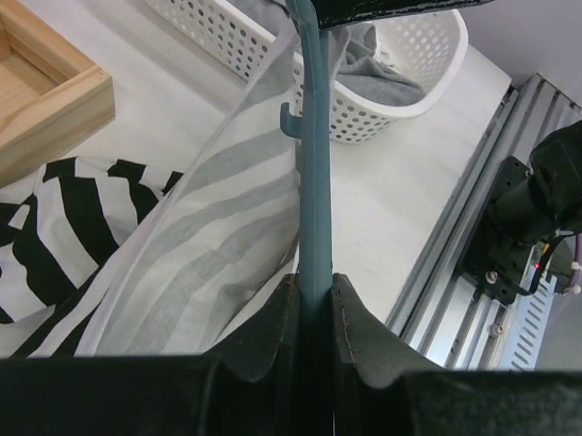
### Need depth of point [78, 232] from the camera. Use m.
From where the picture was taken, point [78, 232] is about 0.258 meters away.

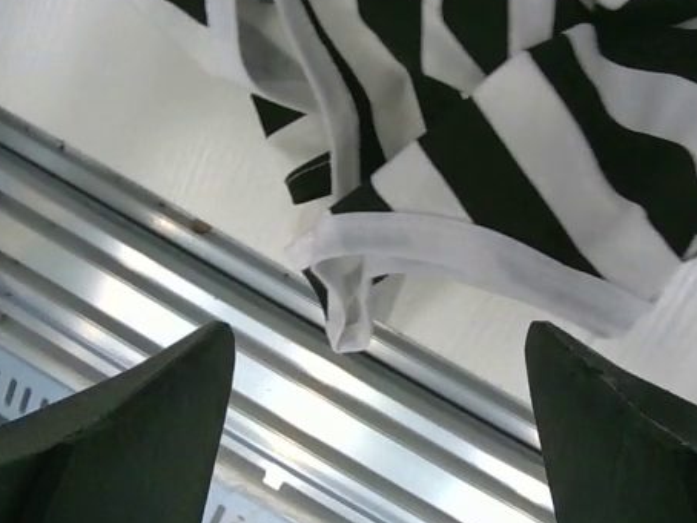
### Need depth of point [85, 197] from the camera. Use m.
From where the picture was taken, point [85, 197] is about 0.304 meters away.

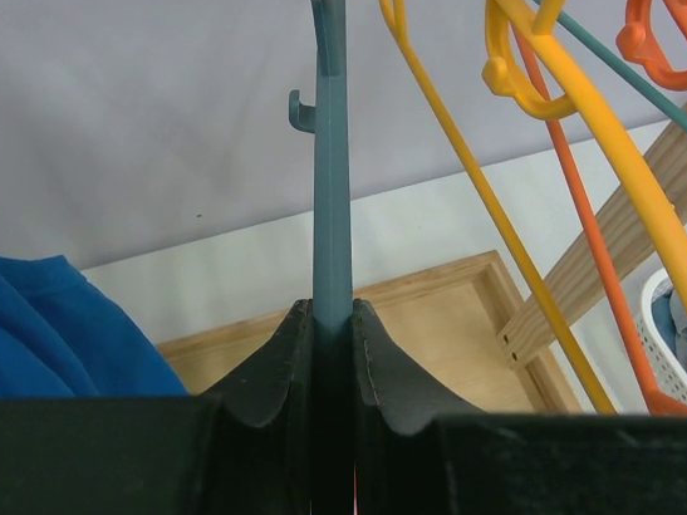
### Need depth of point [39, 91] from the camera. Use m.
From where the picture was taken, point [39, 91] is about 0.447 meters away.

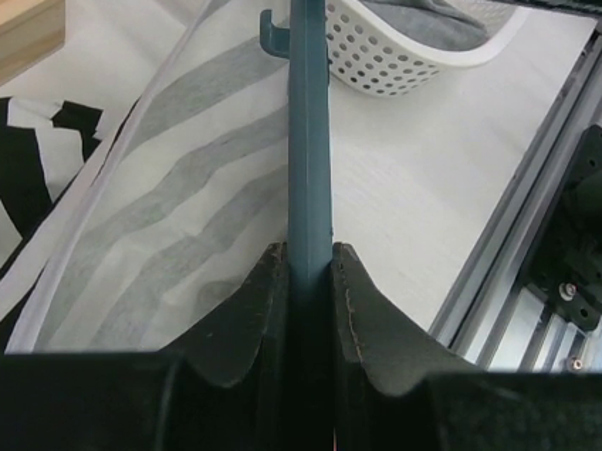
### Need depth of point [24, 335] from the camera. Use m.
From where the picture was taken, point [24, 335] is about 0.206 meters away.

